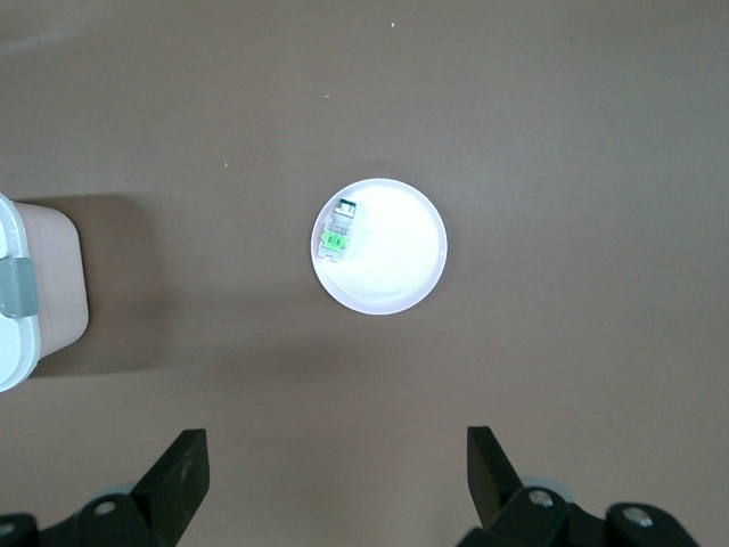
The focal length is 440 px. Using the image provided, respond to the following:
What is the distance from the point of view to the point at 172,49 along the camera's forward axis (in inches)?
23.38

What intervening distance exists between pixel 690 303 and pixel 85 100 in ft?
2.912

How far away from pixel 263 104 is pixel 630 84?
1.619 feet

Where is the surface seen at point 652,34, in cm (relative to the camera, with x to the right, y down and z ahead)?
(37.6, -31.7, 57.6)

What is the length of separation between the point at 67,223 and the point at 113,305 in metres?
0.127

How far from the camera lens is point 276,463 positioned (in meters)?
0.651

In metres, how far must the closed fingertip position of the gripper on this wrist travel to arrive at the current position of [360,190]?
0.470

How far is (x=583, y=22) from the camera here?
57.6 centimetres

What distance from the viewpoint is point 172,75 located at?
598 mm

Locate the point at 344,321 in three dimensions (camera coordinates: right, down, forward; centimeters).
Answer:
(-3.2, 6.6, 62.7)

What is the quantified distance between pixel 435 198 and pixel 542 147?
16.0 cm

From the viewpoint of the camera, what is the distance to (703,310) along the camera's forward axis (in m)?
0.611

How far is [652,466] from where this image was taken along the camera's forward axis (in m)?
0.636

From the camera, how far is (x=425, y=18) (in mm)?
582

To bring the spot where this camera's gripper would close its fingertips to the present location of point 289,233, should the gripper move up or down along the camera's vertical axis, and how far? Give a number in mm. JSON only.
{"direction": "up", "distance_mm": 119}

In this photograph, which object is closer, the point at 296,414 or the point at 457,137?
the point at 457,137

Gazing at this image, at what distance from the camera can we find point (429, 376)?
24.85 inches

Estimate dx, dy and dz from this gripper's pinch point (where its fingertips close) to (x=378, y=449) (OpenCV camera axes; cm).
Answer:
(2.8, 19.6, 48.1)

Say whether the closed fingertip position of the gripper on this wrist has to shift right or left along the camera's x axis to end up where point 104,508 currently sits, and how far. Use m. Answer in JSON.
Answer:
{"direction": "left", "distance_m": 0.050}

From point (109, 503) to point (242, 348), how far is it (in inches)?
21.49

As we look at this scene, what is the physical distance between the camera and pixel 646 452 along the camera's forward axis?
63.4 centimetres

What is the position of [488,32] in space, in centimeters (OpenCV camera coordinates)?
(16.1, -32.3, 58.1)

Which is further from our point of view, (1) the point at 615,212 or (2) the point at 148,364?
(2) the point at 148,364

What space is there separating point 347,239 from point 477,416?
1.035 ft

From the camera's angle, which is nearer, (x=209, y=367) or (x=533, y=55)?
(x=533, y=55)
